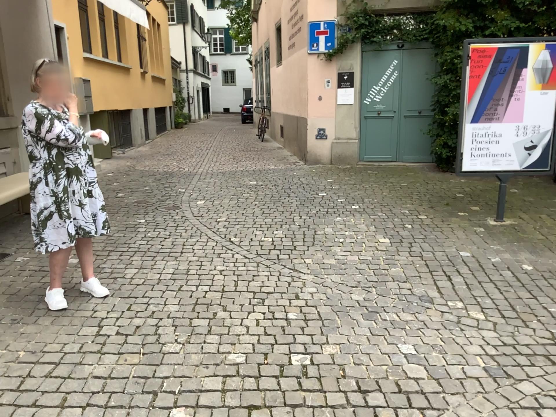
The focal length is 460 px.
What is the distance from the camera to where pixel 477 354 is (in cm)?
268

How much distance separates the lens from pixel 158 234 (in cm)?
476

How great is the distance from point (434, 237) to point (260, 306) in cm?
233

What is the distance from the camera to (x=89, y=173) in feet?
9.98

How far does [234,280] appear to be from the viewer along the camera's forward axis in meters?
3.66

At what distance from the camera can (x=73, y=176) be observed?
295cm

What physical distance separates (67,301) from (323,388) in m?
1.89

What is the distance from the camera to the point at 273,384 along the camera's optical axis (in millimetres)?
2332

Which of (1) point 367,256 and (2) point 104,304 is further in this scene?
(1) point 367,256

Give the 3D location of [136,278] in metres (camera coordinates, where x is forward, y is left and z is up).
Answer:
(3.64, 1.08, -0.55)

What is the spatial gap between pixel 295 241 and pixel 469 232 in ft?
6.09

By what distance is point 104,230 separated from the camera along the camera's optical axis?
10.4ft

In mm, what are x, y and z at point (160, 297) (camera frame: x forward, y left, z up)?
(3301, 807, -636)

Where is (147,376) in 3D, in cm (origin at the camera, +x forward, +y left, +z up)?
(237, 64, -86)

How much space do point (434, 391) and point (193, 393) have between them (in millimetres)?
1206

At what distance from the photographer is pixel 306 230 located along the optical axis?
500cm

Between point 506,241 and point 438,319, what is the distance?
6.79ft

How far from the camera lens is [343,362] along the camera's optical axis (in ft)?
8.35

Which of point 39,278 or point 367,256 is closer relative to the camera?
point 39,278

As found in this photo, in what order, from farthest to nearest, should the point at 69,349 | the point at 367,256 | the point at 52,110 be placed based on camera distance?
the point at 367,256 > the point at 52,110 > the point at 69,349

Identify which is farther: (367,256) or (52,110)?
(367,256)

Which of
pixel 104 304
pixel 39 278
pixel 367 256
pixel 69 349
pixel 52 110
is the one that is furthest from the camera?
pixel 367 256

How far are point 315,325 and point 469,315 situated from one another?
1.09 metres
